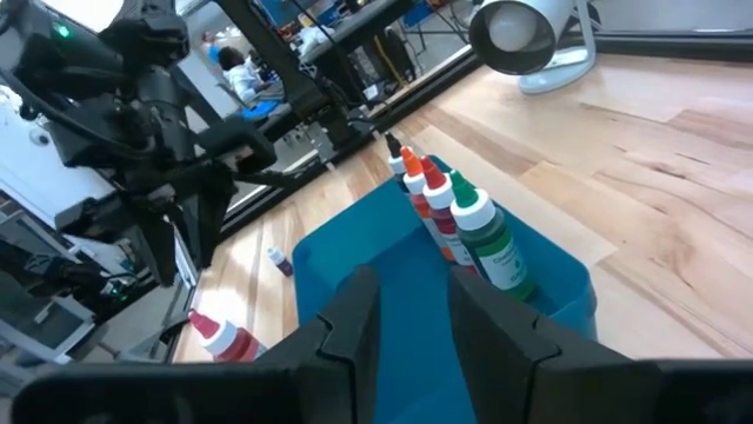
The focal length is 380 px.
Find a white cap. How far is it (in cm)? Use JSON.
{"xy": [472, 217], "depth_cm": 25.2}
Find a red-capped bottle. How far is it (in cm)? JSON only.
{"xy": [228, 342], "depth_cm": 31.4}
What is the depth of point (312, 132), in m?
0.860
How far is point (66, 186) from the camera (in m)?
3.389
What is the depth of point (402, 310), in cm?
36.0
